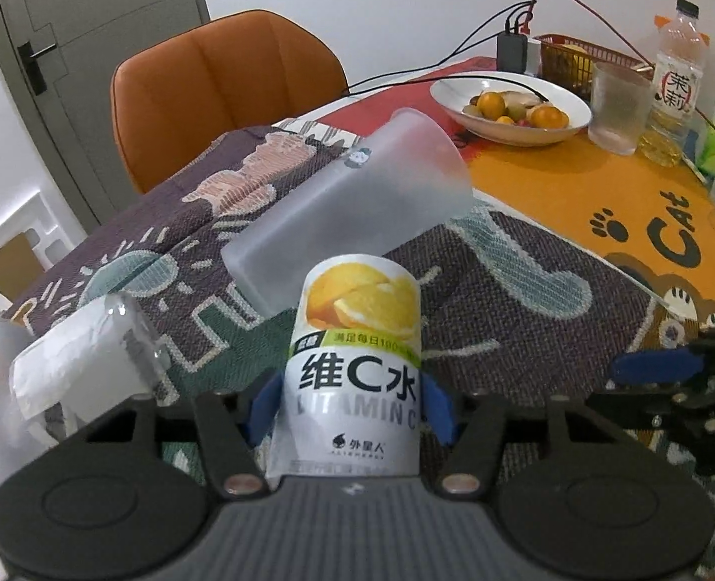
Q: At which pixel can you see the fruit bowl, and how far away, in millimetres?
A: <512, 108>, 374 millimetres
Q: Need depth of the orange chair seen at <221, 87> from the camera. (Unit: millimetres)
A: About 596 millimetres.
